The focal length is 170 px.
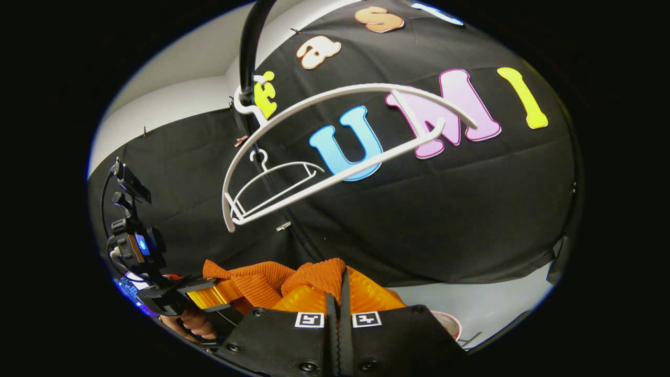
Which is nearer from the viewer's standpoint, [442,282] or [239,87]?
[239,87]

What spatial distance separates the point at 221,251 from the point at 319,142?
3.014 ft

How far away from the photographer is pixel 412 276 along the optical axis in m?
0.899

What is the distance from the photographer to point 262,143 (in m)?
0.936

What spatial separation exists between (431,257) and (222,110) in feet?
5.701

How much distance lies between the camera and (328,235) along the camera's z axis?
3.314 ft

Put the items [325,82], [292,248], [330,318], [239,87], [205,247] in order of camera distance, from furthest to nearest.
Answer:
[292,248] → [205,247] → [325,82] → [239,87] → [330,318]

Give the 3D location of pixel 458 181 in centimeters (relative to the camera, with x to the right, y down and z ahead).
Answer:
(43.4, -4.4, 48.3)

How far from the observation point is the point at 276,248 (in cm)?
101.5

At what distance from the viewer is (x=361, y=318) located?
0.200ft

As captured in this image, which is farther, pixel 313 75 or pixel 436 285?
pixel 436 285

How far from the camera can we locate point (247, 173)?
102.9cm

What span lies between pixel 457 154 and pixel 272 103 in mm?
929

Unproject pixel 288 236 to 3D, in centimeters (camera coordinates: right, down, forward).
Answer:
(-33.7, 34.2, 108.8)

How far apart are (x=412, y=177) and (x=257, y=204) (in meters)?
0.925

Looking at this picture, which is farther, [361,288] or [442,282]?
[442,282]

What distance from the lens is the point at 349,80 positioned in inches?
20.93

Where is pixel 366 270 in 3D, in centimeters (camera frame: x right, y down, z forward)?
(20.4, 60.5, 101.7)

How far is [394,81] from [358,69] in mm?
163

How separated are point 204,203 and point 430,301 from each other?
165.2 centimetres

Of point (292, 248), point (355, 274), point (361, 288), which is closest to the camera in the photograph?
point (361, 288)

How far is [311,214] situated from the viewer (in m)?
0.983

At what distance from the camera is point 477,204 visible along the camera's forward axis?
0.468 m
